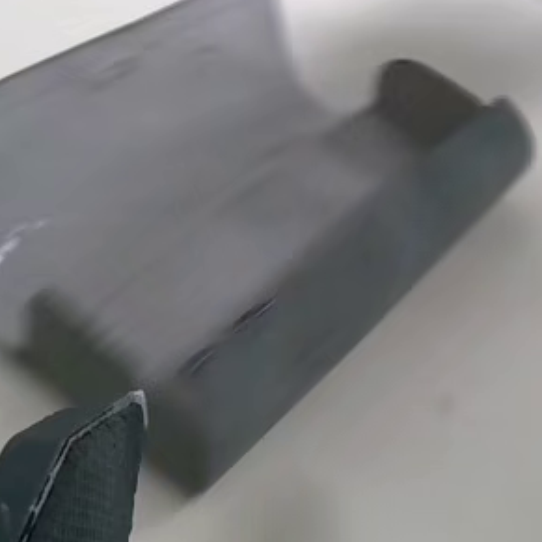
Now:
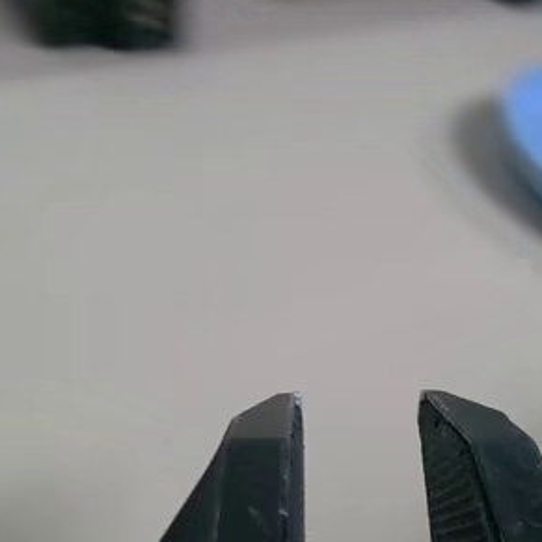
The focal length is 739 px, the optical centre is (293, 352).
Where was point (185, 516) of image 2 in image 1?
on the gripper
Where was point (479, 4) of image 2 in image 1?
out of view
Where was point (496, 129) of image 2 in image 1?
out of view
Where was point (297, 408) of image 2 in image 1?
on the gripper
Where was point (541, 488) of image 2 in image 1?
on the gripper
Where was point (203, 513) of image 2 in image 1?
on the gripper
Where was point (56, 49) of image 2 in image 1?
out of view
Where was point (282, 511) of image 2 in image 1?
on the gripper
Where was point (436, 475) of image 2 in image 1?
on the gripper
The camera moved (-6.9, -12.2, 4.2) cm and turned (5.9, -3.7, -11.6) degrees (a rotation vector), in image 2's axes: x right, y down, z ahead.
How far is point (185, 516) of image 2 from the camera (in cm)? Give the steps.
Match in image 1: it moves with the camera, so can't triangulate
Estimated depth ≈ 7.3 cm
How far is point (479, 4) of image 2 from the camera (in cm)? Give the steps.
Match in image 1: out of view, so can't triangulate
Estimated depth ≈ 59.5 cm
